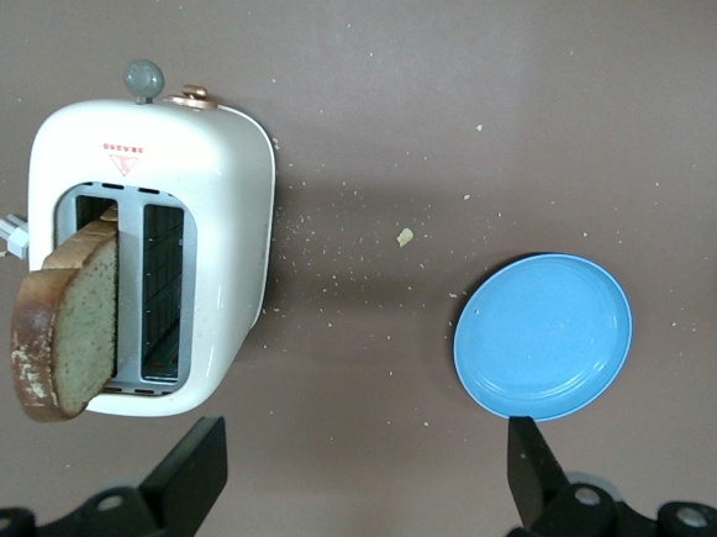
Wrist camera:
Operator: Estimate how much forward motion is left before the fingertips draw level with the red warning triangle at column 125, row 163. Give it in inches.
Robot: 5.5
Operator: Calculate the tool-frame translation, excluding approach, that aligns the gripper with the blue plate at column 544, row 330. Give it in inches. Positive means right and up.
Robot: [6.7, -2.5]
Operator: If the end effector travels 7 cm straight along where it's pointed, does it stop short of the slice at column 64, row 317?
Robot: Yes.
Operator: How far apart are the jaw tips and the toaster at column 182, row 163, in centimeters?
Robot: 21.7
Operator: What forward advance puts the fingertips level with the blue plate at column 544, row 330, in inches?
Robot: 14.2
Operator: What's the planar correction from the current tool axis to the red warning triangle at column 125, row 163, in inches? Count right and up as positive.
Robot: [-6.3, 4.0]
